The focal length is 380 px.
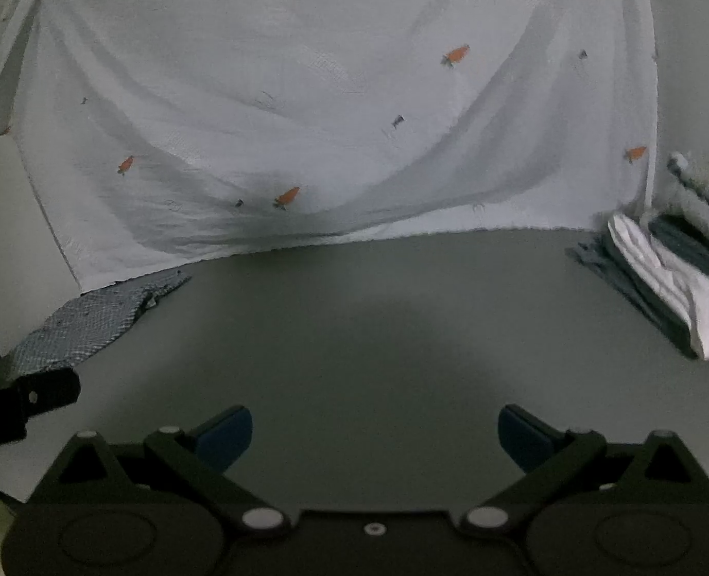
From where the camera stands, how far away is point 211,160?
2.509 ft

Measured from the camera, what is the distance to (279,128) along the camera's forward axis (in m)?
0.740

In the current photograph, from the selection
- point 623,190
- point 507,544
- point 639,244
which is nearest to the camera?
point 507,544

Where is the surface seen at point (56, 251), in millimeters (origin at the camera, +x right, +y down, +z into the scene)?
(-850, -118, 841)

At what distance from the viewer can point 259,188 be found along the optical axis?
799 millimetres

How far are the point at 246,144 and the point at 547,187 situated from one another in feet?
2.179

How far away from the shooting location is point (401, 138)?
2.441ft

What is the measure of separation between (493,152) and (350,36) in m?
0.384

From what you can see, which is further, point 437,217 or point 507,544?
point 437,217

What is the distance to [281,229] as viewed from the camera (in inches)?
33.73

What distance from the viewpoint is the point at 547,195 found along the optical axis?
0.770 metres

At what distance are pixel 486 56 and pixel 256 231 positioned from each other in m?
0.637

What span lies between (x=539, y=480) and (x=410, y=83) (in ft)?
2.543

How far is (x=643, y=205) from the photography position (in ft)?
2.368

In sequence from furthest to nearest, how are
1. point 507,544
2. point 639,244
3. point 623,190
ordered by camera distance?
point 623,190 > point 639,244 > point 507,544

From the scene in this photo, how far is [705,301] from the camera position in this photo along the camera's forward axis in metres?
0.384

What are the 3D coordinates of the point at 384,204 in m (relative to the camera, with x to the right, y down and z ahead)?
(0.064, -0.181, 0.814)

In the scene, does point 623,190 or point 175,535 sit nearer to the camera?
point 175,535

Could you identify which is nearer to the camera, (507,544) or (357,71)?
(507,544)

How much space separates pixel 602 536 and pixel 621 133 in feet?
3.062

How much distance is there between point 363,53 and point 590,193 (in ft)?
1.924

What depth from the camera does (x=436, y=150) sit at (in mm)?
749

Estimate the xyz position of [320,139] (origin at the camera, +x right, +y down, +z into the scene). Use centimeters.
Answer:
(-7.4, -30.9, 75.2)
